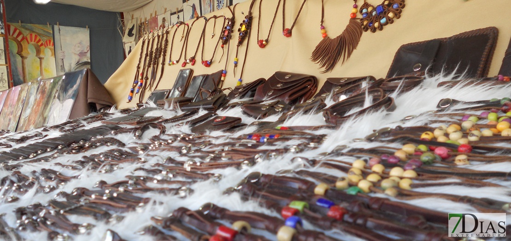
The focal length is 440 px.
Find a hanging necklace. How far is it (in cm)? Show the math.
Position in the image: (137, 71)
Opposite edges: (129, 102), (145, 36)
Size in the image = √((145 - 129)² + (102 - 36)²) = 68 px
Real size ≈ 24.8 cm
Distance from the camera = focal length · real size / size in the image = 440 · 24.8 / 68 = 160.5 cm
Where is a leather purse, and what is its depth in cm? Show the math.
Position in the image: (448, 55)
Opposite edges: (391, 65), (495, 46)
Size in the image = √((495 - 391)² + (65 - 46)²) = 106 px
Real size ≈ 18.9 cm
Distance from the camera = focal length · real size / size in the image = 440 · 18.9 / 106 = 78.5 cm
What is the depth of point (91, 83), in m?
1.506
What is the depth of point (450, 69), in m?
0.779
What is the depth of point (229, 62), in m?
1.281
